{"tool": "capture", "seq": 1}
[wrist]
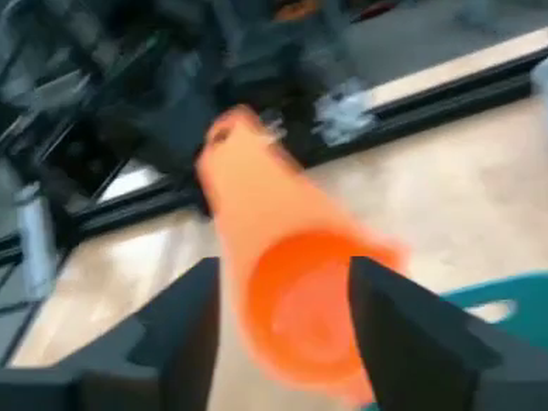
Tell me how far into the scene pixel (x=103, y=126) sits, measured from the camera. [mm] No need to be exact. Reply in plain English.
I'd estimate 256 mm.

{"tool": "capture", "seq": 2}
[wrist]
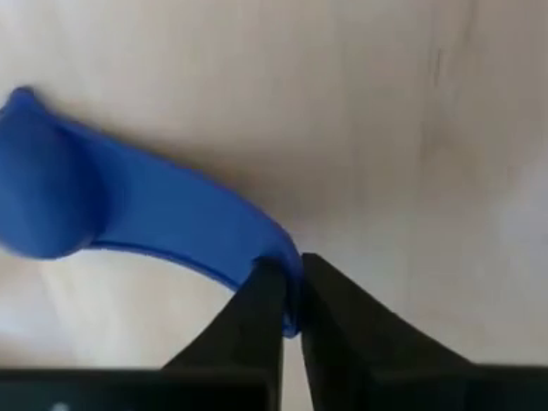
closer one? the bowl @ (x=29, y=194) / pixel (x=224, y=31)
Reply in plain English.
It's pixel (x=224, y=31).

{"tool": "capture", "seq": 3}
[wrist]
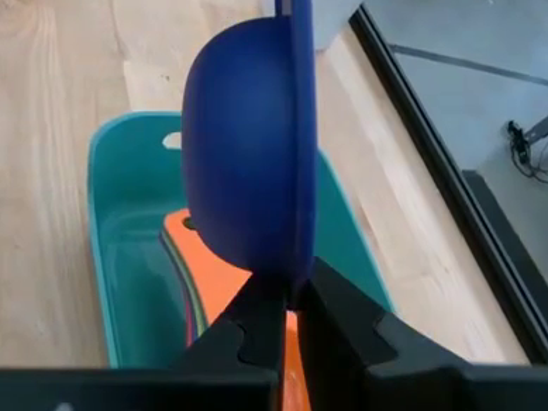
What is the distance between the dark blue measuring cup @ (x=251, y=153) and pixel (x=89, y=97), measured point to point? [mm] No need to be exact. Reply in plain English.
approx 272 mm

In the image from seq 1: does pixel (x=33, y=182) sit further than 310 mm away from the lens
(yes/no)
yes

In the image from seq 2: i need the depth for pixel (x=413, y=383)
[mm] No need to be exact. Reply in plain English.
Roughly 46 mm from the viewpoint.

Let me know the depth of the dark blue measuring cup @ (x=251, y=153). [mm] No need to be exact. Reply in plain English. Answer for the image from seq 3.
Approximately 85 mm.

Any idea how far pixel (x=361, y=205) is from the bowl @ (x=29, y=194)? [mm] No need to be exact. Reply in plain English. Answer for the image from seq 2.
Roughly 91 mm in a straight line.

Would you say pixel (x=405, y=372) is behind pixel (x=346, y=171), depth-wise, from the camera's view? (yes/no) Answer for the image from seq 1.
no

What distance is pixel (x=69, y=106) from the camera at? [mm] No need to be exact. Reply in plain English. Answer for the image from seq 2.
Roughly 125 mm from the viewpoint.

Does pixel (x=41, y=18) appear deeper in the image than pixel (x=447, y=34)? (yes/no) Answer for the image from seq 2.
yes

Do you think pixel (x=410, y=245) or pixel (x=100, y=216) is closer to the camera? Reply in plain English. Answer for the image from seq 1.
I'd say pixel (x=410, y=245).

